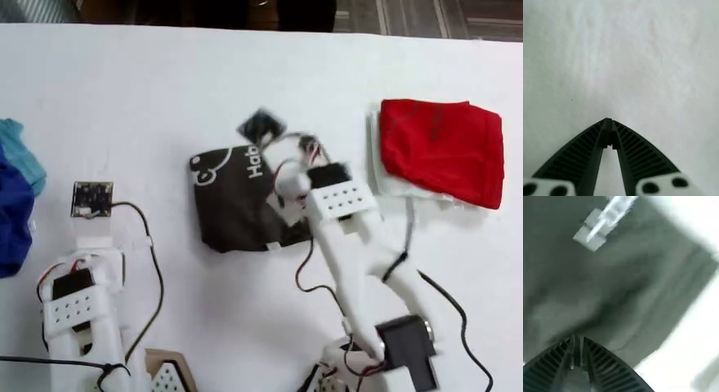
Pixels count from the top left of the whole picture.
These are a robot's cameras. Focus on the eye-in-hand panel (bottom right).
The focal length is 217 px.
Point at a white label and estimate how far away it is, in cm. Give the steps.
Location: (598, 227)
Edge pixels: (594, 209), (616, 225)
Size in the image = √((616 - 594)² + (225 - 209)²) = 27 px
True size ≈ 1.9 cm
Distance = focal length · true size / size in the image = 217 · 1.9 / 27 = 15.3 cm
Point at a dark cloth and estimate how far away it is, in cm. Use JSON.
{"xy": [577, 282], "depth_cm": 16.5}
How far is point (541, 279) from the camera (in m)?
0.16
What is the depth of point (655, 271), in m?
0.17
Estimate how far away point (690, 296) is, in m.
0.19
